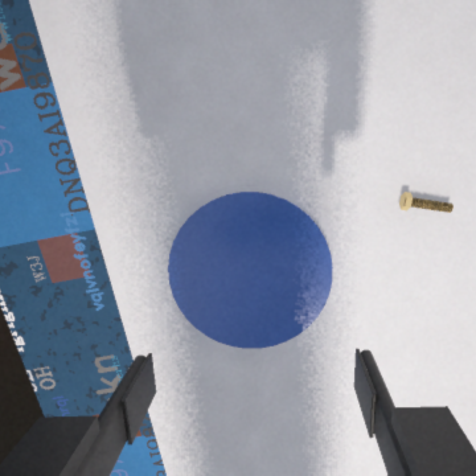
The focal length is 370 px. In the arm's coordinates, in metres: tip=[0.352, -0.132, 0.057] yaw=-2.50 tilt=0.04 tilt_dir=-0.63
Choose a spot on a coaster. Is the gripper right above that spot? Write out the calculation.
Coaster: at (250, 270)
Where the gripper would land: (265, 278)
Gap right in the picture ≈ -0.010 m
Gap up in the picture ≈ 0.005 m
Picture right, in the arm's axes = (cos(yaw), sin(yaw)) = (cos(-2.50), sin(-2.50)) = (-0.801, -0.598)
Picture up, in the arm's axes = (-sin(yaw), cos(yaw)) = (0.598, -0.801)
Move = gap right × picture right + gap up × picture up = -0.010 × (-0.801, -0.598) + 0.005 × (0.598, -0.801) = (0.011, 0.002) m
Target = tip + move = (0.352, -0.132) + (0.011, 0.002) = (0.363, -0.130) m
Length of the move = √(0.011² + 0.002²) = 0.011 m
Lined up (within 0.02 m)? 0.011 < 0.02, so yes
